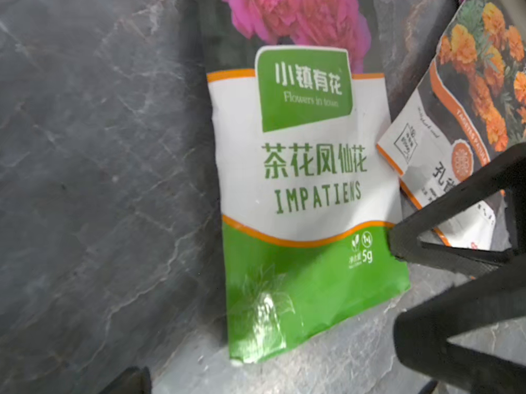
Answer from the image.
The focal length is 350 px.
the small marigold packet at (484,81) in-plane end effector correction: 12 cm to the right, then 4 cm up
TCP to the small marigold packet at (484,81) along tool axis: 18 cm
